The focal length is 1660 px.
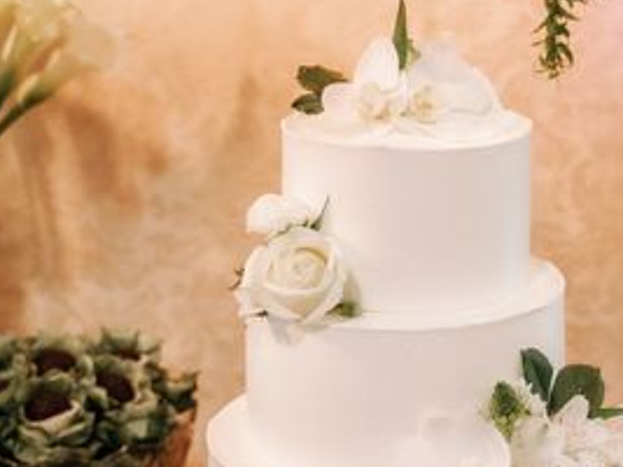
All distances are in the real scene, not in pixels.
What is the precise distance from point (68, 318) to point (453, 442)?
2.78 feet

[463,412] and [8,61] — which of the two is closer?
[463,412]

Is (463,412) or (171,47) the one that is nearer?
(463,412)

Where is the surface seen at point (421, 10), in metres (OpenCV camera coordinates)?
(0.13, -0.26, 1.91)

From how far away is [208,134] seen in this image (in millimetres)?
1975

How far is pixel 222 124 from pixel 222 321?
0.80 feet

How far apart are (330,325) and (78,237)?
75 centimetres

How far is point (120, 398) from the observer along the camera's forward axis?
5.47ft

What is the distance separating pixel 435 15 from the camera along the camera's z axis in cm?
190

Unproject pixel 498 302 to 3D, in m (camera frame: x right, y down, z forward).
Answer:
(0.15, 0.06, 1.36)

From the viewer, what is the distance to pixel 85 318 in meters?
2.04

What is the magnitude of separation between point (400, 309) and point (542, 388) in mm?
132

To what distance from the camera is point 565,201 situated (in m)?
1.96

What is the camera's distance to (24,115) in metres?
1.98

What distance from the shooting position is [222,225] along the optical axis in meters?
2.00

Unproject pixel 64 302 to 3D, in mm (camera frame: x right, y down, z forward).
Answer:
(-299, 84, 2038)

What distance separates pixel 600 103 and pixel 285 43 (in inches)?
14.7

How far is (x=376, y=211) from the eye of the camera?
52.3 inches

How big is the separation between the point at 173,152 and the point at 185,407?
1.28 feet

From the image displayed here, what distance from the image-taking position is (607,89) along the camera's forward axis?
1918mm

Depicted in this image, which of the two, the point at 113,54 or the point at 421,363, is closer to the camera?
the point at 421,363
